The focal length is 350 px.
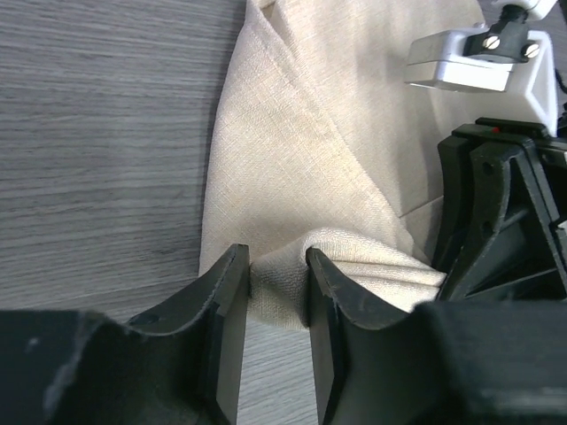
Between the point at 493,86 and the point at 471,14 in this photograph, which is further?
the point at 471,14

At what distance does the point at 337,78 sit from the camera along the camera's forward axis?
20.3 centimetres

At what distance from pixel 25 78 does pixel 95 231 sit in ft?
0.22

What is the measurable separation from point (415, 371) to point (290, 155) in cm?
15.1

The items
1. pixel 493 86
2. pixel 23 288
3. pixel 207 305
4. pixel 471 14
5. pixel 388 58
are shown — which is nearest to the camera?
pixel 207 305

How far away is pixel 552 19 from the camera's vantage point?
0.32 meters

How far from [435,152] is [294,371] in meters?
0.17

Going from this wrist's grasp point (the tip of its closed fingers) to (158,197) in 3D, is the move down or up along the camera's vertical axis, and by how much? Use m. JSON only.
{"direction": "up", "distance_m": 0.026}

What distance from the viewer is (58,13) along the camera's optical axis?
14.4cm

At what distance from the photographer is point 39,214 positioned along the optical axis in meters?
0.14

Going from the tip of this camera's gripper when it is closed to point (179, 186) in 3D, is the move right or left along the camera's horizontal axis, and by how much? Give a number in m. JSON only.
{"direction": "left", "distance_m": 0.047}

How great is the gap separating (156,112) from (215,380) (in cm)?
12.9

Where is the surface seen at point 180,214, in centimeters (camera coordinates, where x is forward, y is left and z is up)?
(16.6, 5.0, 0.0)

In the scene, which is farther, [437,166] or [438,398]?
[437,166]

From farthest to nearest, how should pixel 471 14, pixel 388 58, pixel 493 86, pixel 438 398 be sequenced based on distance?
1. pixel 471 14
2. pixel 388 58
3. pixel 493 86
4. pixel 438 398

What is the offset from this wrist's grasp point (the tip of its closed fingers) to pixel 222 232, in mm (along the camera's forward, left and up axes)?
(20, 26, 10)

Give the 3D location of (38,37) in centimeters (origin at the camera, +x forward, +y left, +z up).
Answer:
(14.1, 10.1, 7.3)

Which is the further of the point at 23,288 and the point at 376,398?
the point at 23,288

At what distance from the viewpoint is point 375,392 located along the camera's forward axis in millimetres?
54

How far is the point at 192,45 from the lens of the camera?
0.17 metres

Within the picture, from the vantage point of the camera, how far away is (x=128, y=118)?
15.7 cm

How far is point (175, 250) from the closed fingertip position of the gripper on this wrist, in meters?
0.05

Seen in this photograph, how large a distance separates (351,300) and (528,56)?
14.7 cm

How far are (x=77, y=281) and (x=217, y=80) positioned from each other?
114 mm

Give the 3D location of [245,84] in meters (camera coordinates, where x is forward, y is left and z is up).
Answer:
(0.171, 0.019, 0.064)

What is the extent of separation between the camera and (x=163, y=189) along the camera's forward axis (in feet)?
0.54

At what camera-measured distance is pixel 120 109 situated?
0.508 ft
